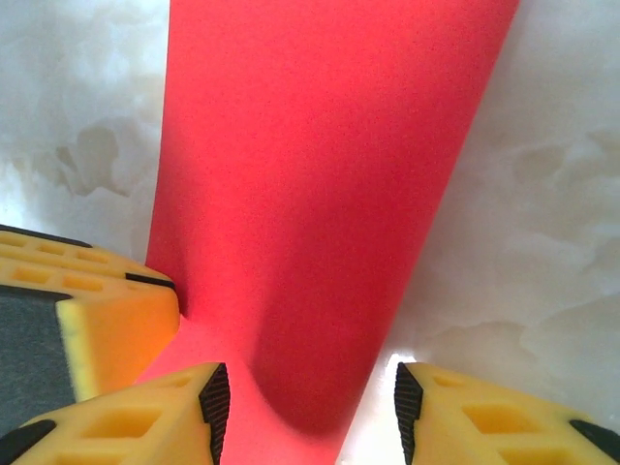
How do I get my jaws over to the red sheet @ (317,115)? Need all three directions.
Move 0.1 cm right, 5.8 cm up and 3.3 cm forward.
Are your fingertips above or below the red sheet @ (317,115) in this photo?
The fingertips appear below the red sheet @ (317,115) in the photo.
